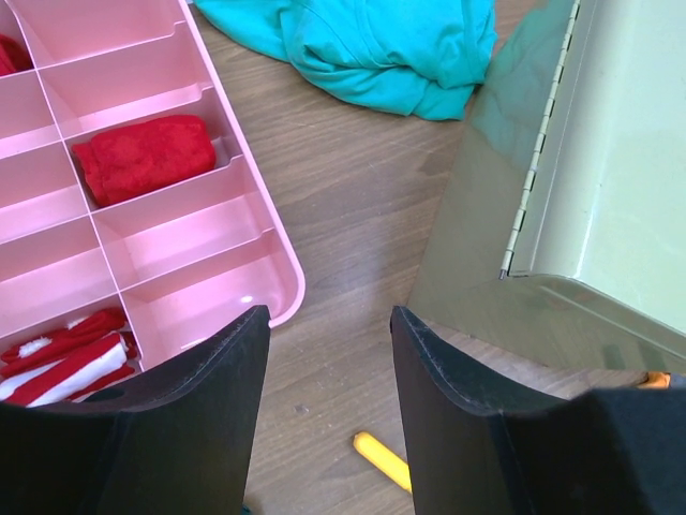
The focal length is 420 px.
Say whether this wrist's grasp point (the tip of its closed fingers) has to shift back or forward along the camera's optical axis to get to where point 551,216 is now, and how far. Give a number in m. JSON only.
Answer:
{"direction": "forward", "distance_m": 0.058}

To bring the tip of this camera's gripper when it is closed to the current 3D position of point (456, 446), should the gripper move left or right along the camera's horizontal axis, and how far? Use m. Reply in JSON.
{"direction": "right", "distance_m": 0.023}

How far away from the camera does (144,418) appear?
0.059m

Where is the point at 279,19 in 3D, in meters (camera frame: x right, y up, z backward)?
(-0.065, 0.237, -0.407)

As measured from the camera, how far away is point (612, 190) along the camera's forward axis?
205 mm

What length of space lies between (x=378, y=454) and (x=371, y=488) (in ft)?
0.115

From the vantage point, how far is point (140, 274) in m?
0.345

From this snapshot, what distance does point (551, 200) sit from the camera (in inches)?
8.33

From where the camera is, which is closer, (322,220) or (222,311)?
(222,311)

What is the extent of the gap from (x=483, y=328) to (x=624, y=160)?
0.565 feet

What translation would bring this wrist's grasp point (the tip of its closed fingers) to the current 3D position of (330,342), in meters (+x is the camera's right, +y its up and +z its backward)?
(-0.007, -0.051, -0.215)

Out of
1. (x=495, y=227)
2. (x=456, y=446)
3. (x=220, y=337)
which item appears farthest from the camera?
(x=495, y=227)

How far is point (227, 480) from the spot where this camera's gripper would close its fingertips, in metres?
0.064

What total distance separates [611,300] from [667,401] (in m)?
0.190

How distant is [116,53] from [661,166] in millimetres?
375

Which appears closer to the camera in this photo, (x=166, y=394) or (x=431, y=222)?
(x=166, y=394)

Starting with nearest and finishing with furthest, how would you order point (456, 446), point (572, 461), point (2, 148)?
point (572, 461)
point (456, 446)
point (2, 148)

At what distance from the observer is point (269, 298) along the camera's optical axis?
1.182 ft

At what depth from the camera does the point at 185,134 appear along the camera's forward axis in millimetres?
309

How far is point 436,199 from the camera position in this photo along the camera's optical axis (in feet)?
1.345

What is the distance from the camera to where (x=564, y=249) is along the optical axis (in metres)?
0.196

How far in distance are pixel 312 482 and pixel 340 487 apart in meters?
0.023

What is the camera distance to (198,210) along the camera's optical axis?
14.32 inches

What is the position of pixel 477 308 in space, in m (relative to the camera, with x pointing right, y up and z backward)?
(0.091, -0.031, -0.288)

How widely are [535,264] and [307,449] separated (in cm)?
24.1

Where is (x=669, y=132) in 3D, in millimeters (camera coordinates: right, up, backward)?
(174, 70, -223)

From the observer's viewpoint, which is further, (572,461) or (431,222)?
(431,222)
